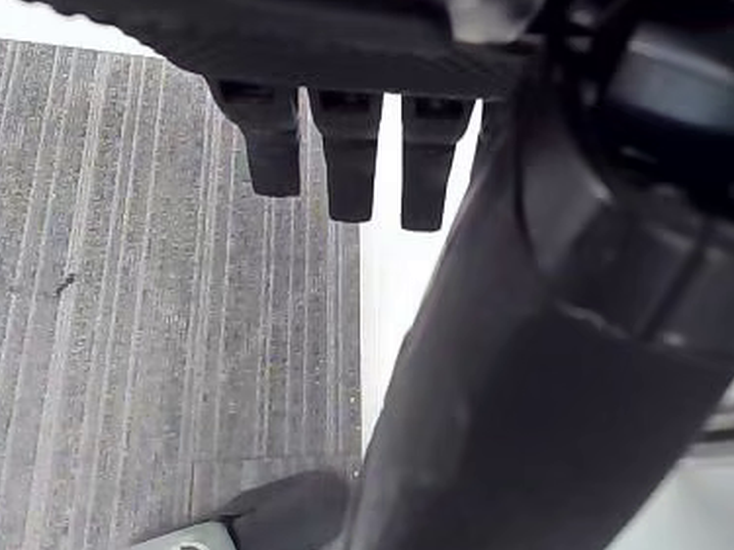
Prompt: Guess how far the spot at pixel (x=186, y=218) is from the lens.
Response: 25.8 inches

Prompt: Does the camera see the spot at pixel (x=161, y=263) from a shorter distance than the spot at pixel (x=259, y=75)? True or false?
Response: false

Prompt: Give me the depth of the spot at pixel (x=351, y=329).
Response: 25.6 inches

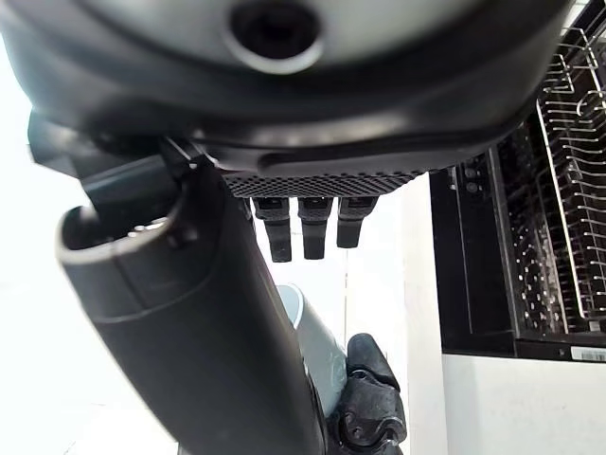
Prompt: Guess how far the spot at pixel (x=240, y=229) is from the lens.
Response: 2.5 inches

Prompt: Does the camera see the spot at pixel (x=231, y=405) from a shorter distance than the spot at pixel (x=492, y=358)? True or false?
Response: true

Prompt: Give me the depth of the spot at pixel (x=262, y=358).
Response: 2.7 inches

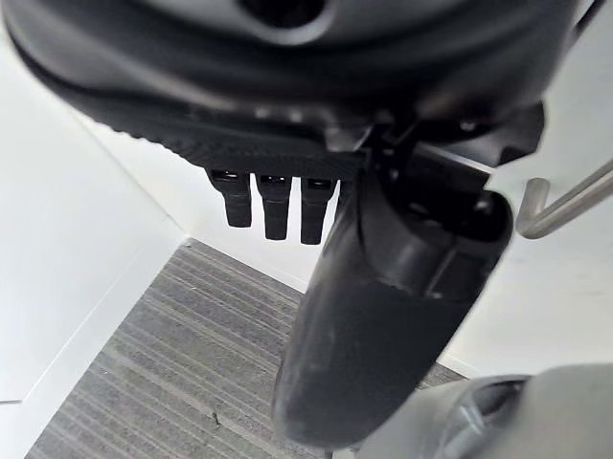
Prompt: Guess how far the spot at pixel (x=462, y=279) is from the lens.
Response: 2.0 inches

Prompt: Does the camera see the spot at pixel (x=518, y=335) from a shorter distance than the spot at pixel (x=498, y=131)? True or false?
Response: false

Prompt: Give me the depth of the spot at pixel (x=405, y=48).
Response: 1.6 inches

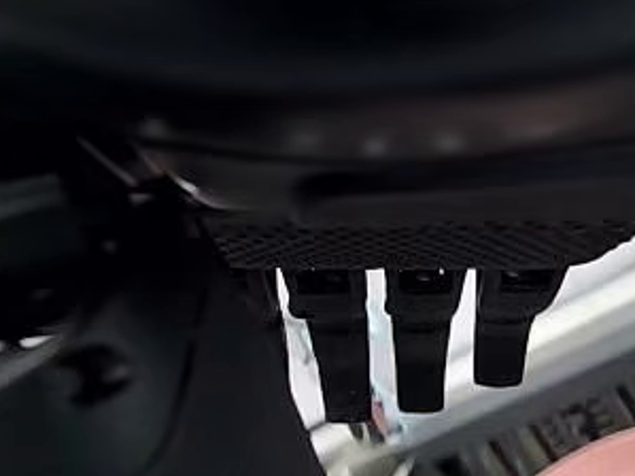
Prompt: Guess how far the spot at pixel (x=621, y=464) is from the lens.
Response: 10.4 inches

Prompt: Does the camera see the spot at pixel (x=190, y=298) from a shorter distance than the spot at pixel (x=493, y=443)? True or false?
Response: true

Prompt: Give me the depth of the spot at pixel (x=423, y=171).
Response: 2.5 inches

